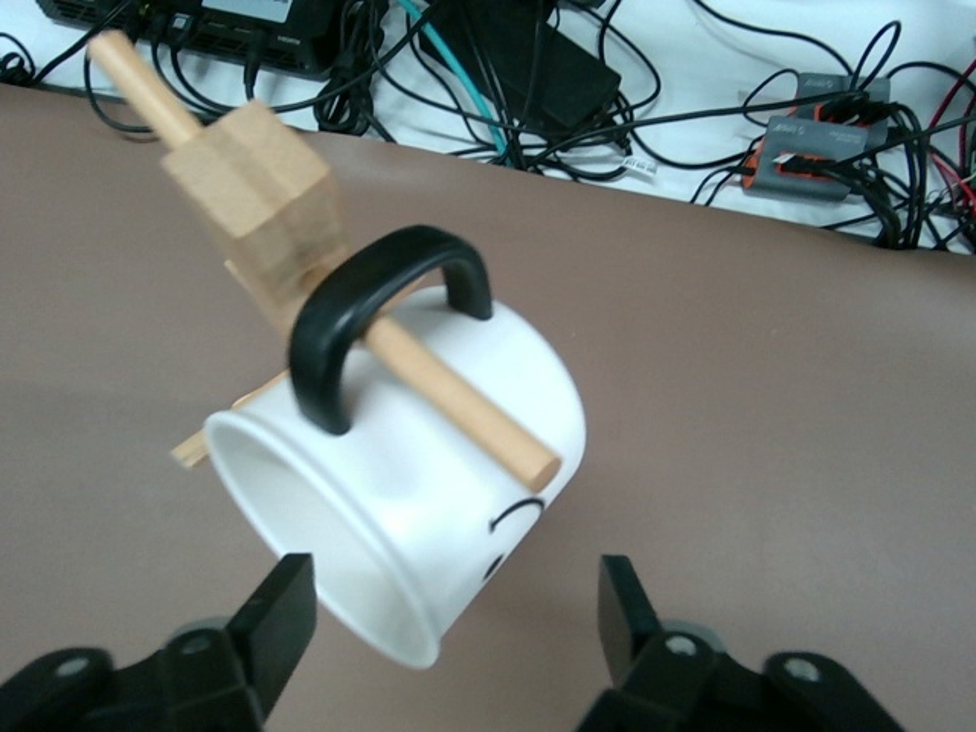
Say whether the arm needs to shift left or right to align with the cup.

It's left for the cup.

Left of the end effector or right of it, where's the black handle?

left

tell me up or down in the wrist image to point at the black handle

Move up in the image.

